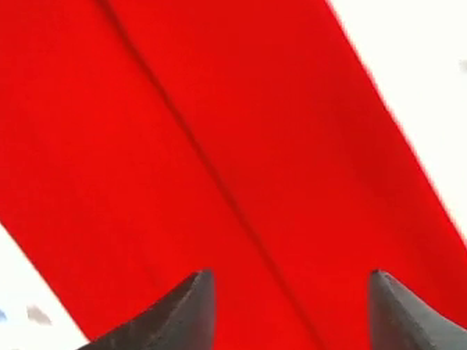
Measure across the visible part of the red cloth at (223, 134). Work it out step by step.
Physical span ≈ 20.0 cm
Endpoints: (40, 270), (348, 43)
Span in pixels = sqrt((348 - 40)^2 + (270 - 43)^2) = 383 px
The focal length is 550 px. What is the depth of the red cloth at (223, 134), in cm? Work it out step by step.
Depth = focal length * physical span / span in pixels = 550 * 20.0 / 383 = 28.7 cm
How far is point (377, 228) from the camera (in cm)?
27.5
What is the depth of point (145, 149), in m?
0.27
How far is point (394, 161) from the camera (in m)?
0.27
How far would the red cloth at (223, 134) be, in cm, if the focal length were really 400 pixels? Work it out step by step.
Depth = focal length * physical span / span in pixels = 400 * 20.0 / 383 = 20.9 cm
